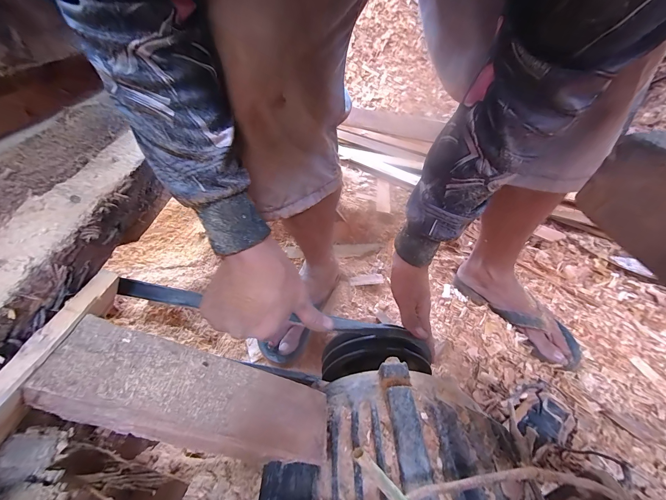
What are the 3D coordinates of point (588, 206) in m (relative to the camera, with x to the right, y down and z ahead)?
(0.096, -0.016, 0.108)

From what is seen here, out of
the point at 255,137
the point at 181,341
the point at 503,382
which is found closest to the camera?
the point at 255,137

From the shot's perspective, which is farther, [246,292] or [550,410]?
[550,410]

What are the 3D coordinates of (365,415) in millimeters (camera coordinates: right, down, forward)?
(29, 146, 253)

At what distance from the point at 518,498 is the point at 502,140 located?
0.953ft

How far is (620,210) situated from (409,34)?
5.733ft

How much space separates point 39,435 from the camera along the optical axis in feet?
0.562

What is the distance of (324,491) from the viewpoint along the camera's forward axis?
0.216 metres

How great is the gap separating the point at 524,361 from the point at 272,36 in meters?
0.590

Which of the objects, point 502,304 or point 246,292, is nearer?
point 246,292

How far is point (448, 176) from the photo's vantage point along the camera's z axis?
32.4 centimetres

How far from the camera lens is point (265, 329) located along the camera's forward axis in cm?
26.7

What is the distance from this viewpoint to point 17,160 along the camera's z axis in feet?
0.653

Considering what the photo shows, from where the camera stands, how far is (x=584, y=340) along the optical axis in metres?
0.569

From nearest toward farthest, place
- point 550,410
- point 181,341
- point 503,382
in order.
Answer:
point 550,410
point 503,382
point 181,341

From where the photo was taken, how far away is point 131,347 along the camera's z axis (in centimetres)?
20.0

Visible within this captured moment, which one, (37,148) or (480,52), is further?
(480,52)

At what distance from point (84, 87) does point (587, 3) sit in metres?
0.535

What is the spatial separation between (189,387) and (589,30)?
37.8cm

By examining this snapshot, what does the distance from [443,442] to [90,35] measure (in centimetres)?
39.4

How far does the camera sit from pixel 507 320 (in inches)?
21.39

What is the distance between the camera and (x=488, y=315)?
55.5cm

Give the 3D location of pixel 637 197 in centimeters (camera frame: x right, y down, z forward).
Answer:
(9.8, -1.7, 9.2)
